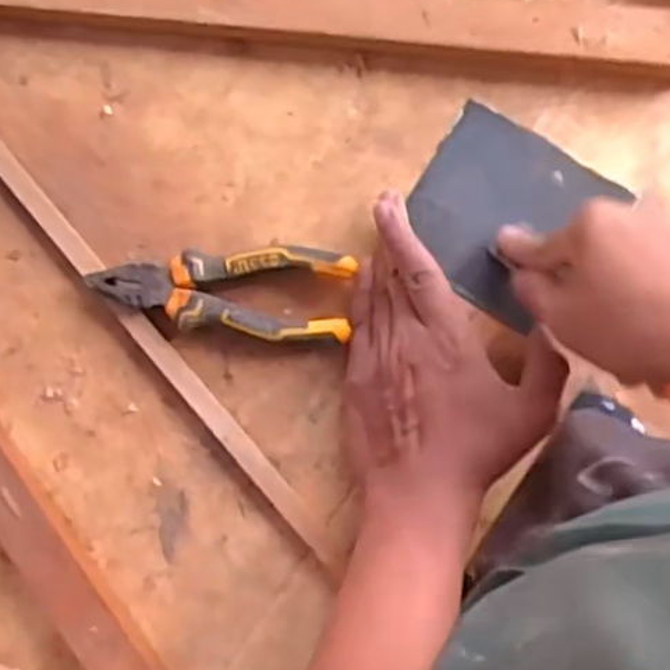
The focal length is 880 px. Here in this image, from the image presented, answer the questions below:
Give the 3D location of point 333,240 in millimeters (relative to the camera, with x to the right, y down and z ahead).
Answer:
(-1, -56, 529)

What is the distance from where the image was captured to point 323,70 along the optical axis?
543mm

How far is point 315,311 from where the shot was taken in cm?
53.1

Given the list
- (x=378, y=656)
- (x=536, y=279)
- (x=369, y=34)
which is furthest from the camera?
(x=369, y=34)

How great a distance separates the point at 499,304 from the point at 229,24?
0.23 metres

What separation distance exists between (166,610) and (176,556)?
0.105 ft

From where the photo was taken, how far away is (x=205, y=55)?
0.54 meters

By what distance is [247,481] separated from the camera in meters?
0.52

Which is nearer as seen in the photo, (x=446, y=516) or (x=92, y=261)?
(x=446, y=516)

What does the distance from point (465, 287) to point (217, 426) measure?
0.17 meters

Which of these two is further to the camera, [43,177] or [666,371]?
[43,177]

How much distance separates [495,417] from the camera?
47.0 centimetres

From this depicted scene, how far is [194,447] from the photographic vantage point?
52.2 cm

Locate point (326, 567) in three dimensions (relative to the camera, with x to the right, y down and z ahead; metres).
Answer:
(-0.005, 0.135, 0.506)

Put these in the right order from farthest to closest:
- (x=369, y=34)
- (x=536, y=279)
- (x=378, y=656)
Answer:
(x=369, y=34) → (x=536, y=279) → (x=378, y=656)

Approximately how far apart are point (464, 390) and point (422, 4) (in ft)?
0.74

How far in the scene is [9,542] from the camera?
0.51 metres

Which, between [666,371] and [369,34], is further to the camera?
[369,34]

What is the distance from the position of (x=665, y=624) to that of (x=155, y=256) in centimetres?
35.5

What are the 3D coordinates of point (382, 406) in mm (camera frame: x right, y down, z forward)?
(26, 39, 487)

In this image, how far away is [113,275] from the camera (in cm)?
52.3

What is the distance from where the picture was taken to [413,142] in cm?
53.8

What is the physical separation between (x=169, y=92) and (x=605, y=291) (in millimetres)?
289
